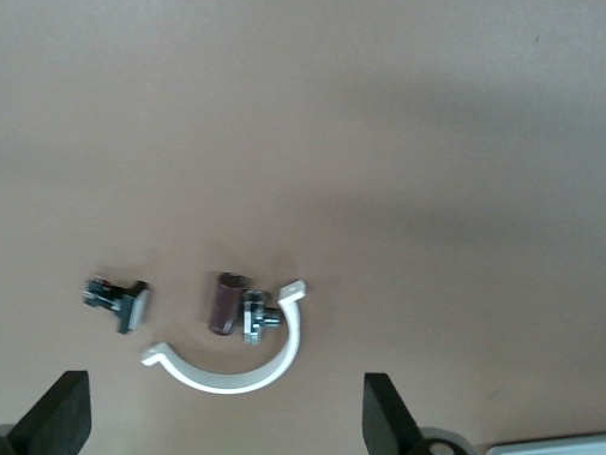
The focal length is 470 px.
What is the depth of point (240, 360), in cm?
53.5
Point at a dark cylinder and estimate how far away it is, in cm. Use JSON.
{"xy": [232, 283], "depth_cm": 47.8}
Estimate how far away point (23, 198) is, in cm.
47.3
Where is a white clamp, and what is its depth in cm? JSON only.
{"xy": [226, 384], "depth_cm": 52.8}
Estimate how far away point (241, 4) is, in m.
0.395
